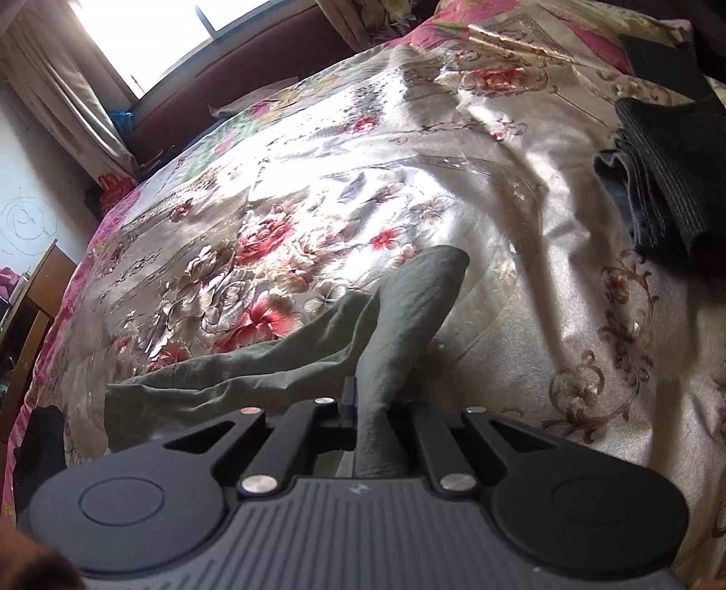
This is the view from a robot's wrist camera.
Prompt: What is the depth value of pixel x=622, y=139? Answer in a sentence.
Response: Looking through the camera, pixel x=622, y=139 is about 21.0cm away.

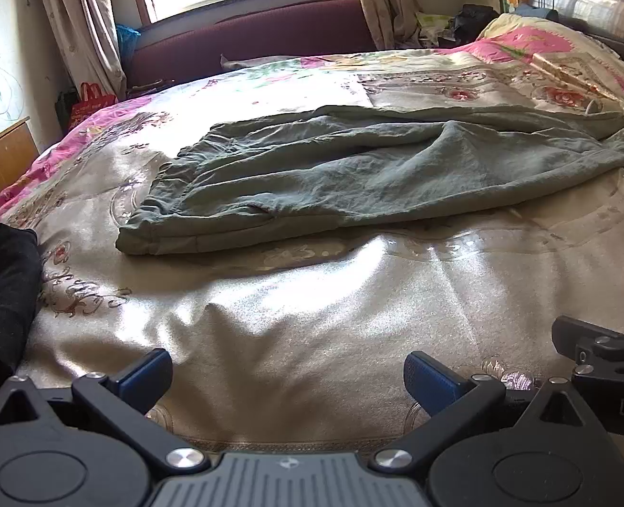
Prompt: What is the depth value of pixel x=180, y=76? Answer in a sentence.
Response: Looking through the camera, pixel x=180, y=76 is about 197.7cm away.

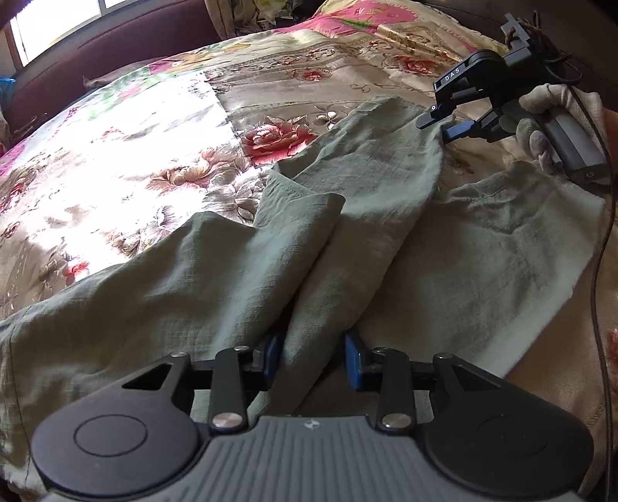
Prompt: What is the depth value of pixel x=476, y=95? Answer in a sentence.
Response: Looking through the camera, pixel x=476, y=95 is about 20.6cm away.

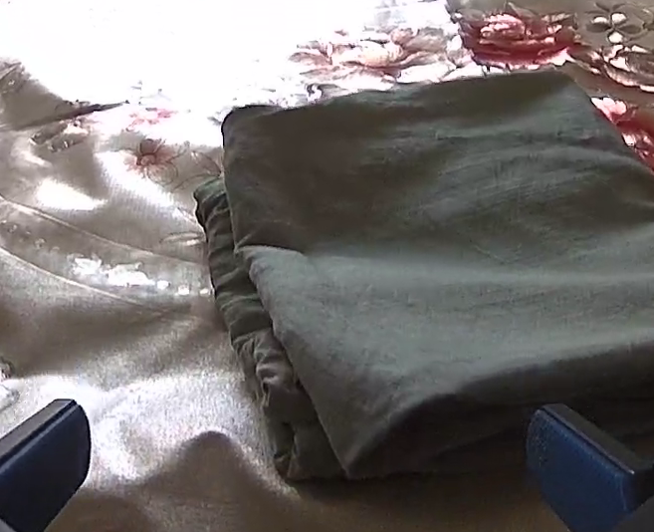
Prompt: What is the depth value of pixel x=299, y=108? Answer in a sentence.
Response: Looking through the camera, pixel x=299, y=108 is about 32.8cm away.

